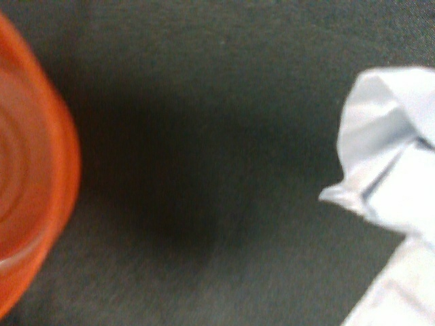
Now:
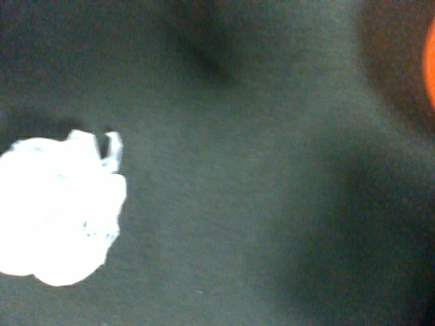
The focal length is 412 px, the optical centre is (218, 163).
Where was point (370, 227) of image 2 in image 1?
out of view
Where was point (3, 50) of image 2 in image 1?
out of view
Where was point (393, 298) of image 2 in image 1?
out of view
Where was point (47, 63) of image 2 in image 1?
out of view
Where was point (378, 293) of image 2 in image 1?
out of view
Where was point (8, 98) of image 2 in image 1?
out of view
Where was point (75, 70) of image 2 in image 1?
out of view
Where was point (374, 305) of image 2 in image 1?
out of view
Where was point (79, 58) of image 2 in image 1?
out of view
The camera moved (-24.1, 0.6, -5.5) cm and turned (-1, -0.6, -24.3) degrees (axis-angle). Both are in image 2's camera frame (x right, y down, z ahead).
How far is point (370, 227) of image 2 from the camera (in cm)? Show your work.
Same point in image 1: out of view, so can't triangulate
Depth ≈ 21.8 cm
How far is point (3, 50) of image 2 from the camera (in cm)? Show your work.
Same point in image 1: out of view, so can't triangulate
Depth ≈ 22.5 cm
